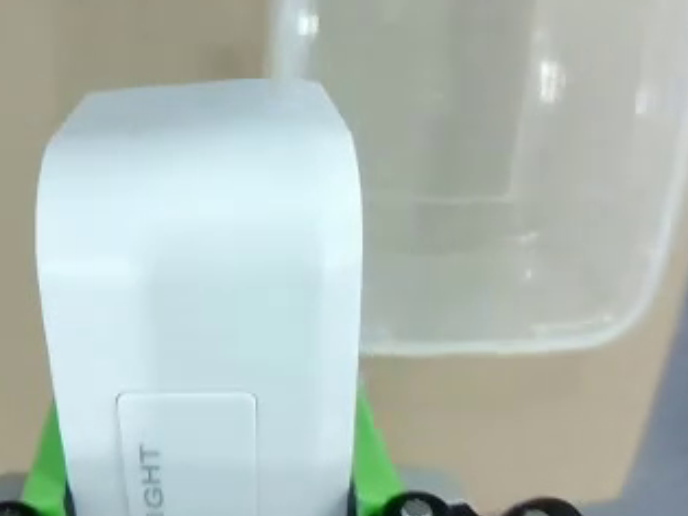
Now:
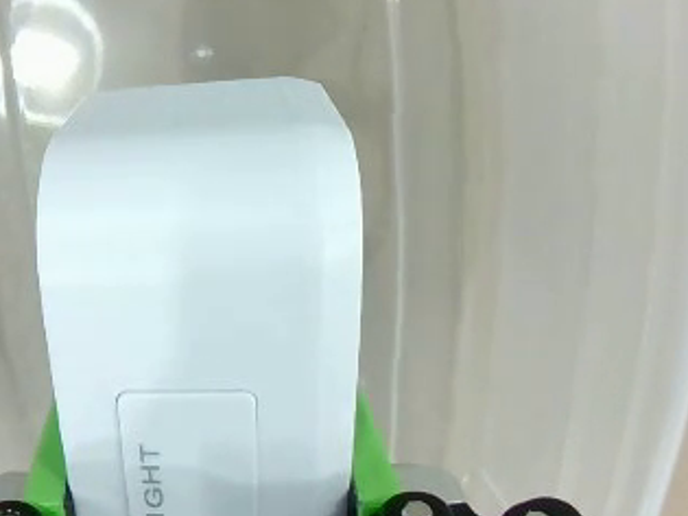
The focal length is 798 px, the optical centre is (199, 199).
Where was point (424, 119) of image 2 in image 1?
out of view
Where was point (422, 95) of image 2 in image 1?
out of view
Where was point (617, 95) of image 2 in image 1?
out of view
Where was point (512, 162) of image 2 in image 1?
out of view
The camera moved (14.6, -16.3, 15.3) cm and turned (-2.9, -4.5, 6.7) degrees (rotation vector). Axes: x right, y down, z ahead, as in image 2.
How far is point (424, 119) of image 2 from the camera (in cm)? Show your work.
Same point in image 1: out of view, so can't triangulate
Depth ≈ 23.6 cm
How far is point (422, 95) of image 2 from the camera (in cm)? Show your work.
Same point in image 1: out of view, so can't triangulate
Depth ≈ 23.4 cm
